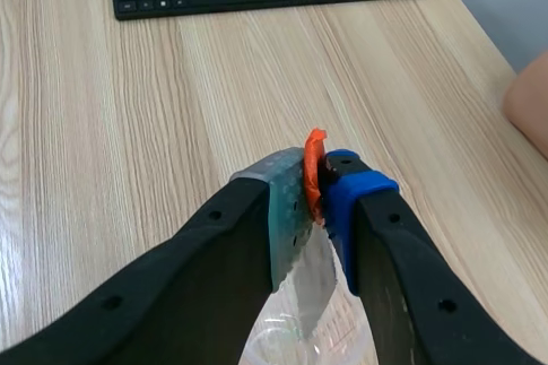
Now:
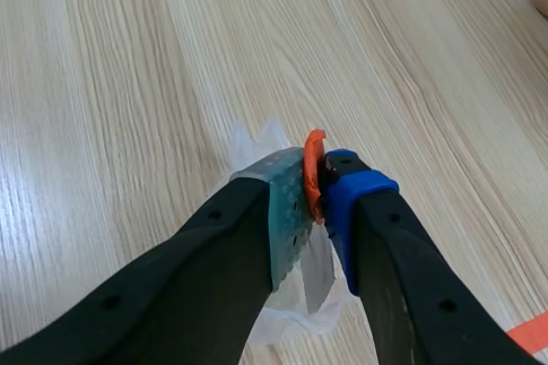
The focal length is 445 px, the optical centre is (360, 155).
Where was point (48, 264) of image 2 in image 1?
hidden
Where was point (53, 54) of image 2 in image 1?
[102, 144]
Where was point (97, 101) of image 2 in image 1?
[137, 186]
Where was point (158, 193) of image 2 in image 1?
hidden
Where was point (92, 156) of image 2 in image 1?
[130, 235]
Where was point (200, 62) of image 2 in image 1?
[225, 156]
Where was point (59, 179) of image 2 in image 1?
[101, 254]
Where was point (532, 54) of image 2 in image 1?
[504, 159]
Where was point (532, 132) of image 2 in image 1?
[503, 227]
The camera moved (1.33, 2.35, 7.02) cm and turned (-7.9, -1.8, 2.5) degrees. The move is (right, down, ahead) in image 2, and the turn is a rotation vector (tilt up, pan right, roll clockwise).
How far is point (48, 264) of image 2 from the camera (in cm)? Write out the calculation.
Same point in image 1: hidden, so can't triangulate
Depth by eye ≈ 29.0 cm
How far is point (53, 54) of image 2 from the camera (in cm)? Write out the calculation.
Same point in image 1: (102, 144)
Lens distortion: too large to triangulate
Depth by eye ≈ 35.9 cm
